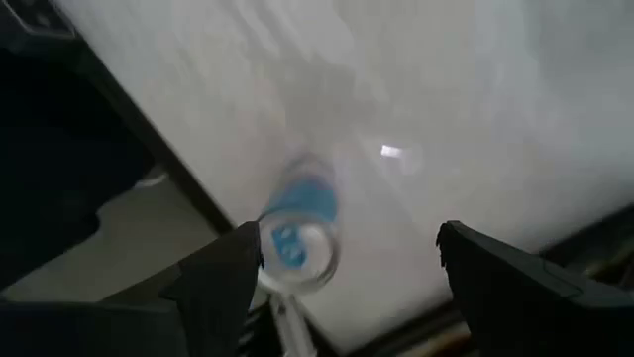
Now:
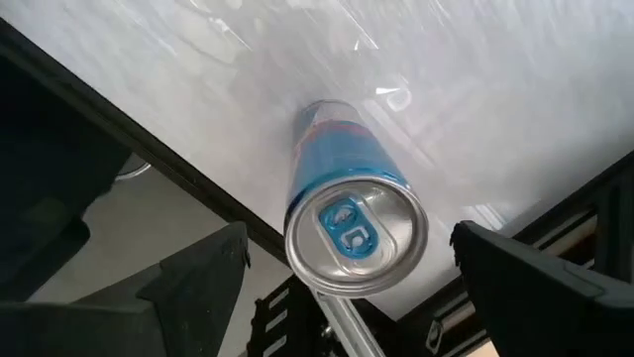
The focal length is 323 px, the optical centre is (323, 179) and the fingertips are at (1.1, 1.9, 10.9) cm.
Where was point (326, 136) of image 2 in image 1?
[300, 182]
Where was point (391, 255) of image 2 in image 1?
[314, 272]
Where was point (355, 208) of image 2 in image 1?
[295, 233]
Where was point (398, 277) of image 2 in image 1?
[316, 287]
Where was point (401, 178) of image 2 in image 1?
[336, 224]
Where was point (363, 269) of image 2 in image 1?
[294, 275]
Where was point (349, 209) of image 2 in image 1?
[291, 232]
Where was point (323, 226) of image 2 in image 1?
[273, 239]
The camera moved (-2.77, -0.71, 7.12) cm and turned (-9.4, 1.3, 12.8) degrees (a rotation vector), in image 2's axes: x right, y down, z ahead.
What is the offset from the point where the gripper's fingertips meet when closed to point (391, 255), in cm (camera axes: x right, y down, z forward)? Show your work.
In image 1: (314, 272)
Lens distortion: small
Without the rotation = (314, 272) rotated by (9.4, -1.3, -12.8) degrees = (321, 218)
Parallax in x = 321 − 391 = -70 px
Pixels from centre = 321 − 323 = -2 px
Depth = (focal length × move right − pixels from centre × move ahead) ÷ parallax = (323 × (-2.77) − (-2) × 7.12) ÷ (-70) = (-894.71 − (-14.24)) ÷ (-70) = -880.47 ÷ (-70) = 12.6 cm
Right of the camera = (x − centre x) × depth ÷ focal length = (391 − 323) × 12.6 ÷ 323 = 2.7 cm
Down from the camera = (y − centre y) × depth ÷ focal length = (255 − 179) × 12.6 ÷ 323 = 3.0 cm
Offset = (right, down, depth) − fingertips = (2.7, 3.0, 12.6) − (1.1, 1.9, 10.9) = (1.6, 1.1, 1.7) cm
If I closed now, would that point be between the fingertips? maybe
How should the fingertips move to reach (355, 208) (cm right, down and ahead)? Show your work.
In image 1: (295, 233)
Lens distortion: small
Without the rotation = (295, 233) rotated by (9.4, -1.3, -12.8) degrees = (295, 186)
Parallax in x = 295 − 355 = -60 px
Pixels from centre = 295 − 323 = -28 px
Depth = (focal length × move right − pixels from centre × move ahead) ÷ parallax = (323 × (-2.77) − (-28) × 7.12) ÷ (-60) = (-894.71 − (-199.36)) ÷ (-60) = -695.35 ÷ (-60) = 11.6 cm
Right of the camera = (x − centre x) × depth ÷ focal length = (355 − 323) × 11.6 ÷ 323 = 1.1 cm
Down from the camera = (y − centre y) × depth ÷ focal length = (208 − 179) × 11.6 ÷ 323 = 1.0 cm
Offset = (right, down, depth) − fingertips = (1.1, 1.0, 11.6) − (1.1, 1.9, 10.9) = (0.0, -0.9, 0.7) cm
If I closed now, would that point be between the fingertips? maybe
